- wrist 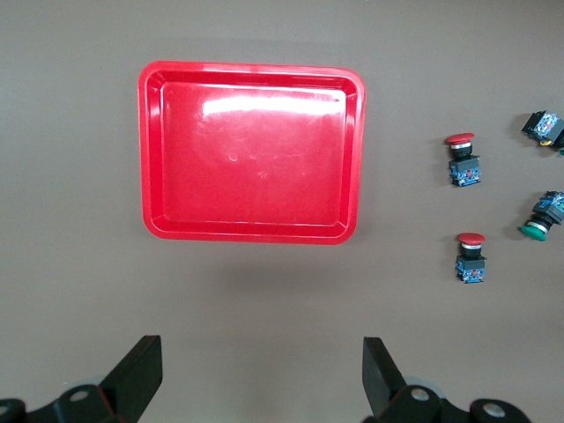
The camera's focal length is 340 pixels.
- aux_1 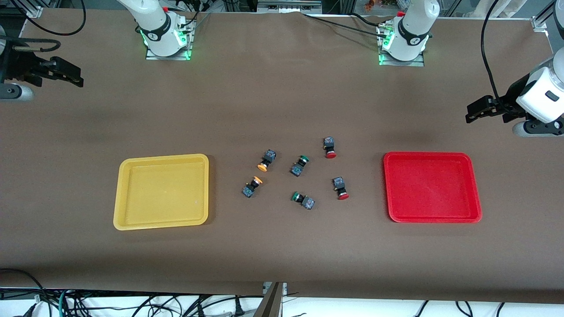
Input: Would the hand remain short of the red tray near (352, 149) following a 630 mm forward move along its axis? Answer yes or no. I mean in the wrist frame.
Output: no
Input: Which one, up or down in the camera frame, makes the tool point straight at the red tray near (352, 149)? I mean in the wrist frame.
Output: up
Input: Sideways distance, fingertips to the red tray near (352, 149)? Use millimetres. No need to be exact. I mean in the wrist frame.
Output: 112 mm to the right
